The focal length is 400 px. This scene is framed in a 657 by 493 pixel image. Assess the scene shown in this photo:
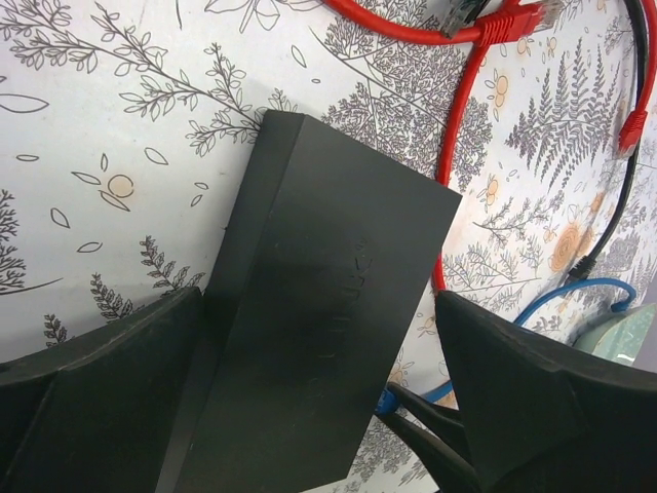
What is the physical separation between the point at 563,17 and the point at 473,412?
0.793 feet

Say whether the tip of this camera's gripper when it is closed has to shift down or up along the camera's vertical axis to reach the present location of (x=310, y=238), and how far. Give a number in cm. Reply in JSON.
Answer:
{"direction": "up", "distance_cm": 2.2}

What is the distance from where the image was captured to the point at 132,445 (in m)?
0.098

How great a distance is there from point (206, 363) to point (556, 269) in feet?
1.093

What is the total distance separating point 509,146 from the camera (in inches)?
9.70

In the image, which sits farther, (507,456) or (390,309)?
(390,309)

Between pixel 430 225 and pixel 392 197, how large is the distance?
31 millimetres

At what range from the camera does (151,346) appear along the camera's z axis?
10.8 cm

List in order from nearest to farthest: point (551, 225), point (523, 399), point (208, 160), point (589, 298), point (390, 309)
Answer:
1. point (523, 399)
2. point (208, 160)
3. point (390, 309)
4. point (551, 225)
5. point (589, 298)

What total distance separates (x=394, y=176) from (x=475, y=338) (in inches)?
2.79

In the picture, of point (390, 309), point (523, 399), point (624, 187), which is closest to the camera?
point (523, 399)

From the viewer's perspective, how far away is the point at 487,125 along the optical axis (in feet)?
0.740

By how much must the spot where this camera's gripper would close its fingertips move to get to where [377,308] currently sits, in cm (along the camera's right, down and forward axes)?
(2.6, 0.8, 2.8)

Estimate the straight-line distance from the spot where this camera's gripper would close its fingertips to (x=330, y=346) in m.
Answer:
0.028

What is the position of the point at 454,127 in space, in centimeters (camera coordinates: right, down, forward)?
(6.7, -6.2, 20.2)

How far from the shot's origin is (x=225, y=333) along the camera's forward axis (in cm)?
13.6

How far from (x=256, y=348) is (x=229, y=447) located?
4.2cm

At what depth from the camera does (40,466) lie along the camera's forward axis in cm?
6.7

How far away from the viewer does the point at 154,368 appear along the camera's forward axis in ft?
0.360

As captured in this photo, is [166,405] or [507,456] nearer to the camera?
[507,456]

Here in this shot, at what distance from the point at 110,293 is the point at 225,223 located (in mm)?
45

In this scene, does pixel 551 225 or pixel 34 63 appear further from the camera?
pixel 551 225

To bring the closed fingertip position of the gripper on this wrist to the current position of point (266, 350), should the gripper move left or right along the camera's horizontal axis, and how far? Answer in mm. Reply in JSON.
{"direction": "left", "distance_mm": 18}

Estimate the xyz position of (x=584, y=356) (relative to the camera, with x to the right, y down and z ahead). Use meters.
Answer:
(0.057, 0.023, 0.086)

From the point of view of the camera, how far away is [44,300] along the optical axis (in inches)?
4.81

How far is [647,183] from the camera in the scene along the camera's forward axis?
0.432m

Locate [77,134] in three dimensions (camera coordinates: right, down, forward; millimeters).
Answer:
(-69, -33, 113)
